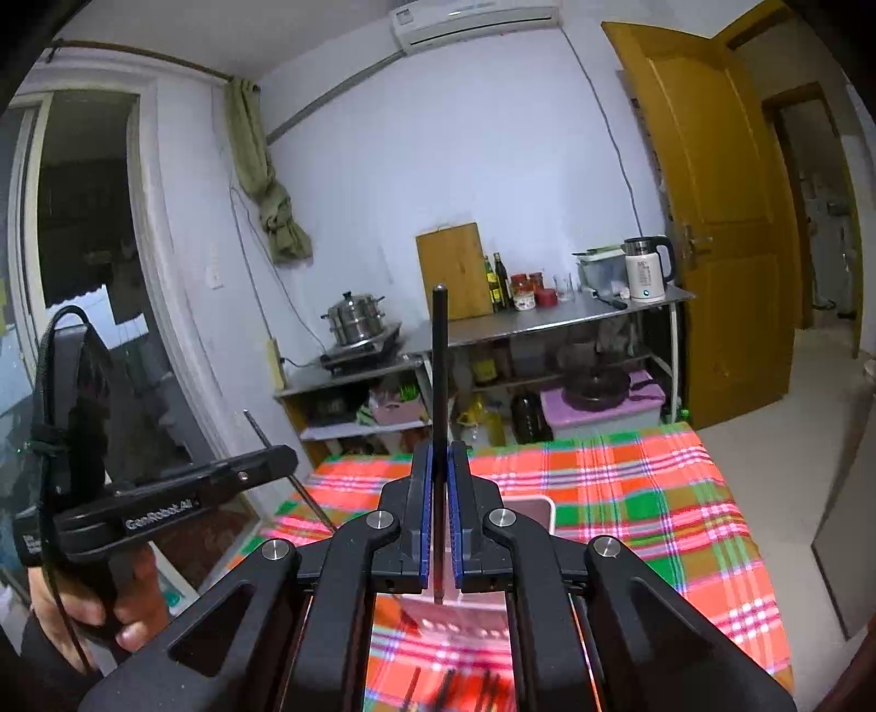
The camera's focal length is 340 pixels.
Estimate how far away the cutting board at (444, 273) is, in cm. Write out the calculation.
Real span ≈ 30.9 cm
Edges: (422, 278), (484, 267)
Span in the image = √((484 − 422)² + (278 − 267)²) = 63 px
Depth = focal length × real span / span in the image = 340 × 30.9 / 63 = 166.8 cm
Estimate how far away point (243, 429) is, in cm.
126.9
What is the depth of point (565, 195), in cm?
136.5
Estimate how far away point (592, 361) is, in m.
1.444
